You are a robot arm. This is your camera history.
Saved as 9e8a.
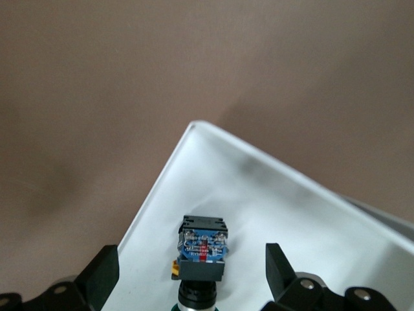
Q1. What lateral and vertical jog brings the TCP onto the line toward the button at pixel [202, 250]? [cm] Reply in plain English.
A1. You point straight at the button at pixel [202, 250] after moving 0.6 centimetres to the right and 2.8 centimetres down.

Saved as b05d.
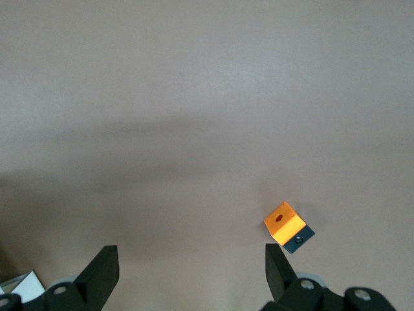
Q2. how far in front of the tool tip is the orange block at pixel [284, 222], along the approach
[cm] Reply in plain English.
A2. Depth-wise, along the approach, the orange block at pixel [284, 222] lies in front of the fingers by 36.3 centimetres.

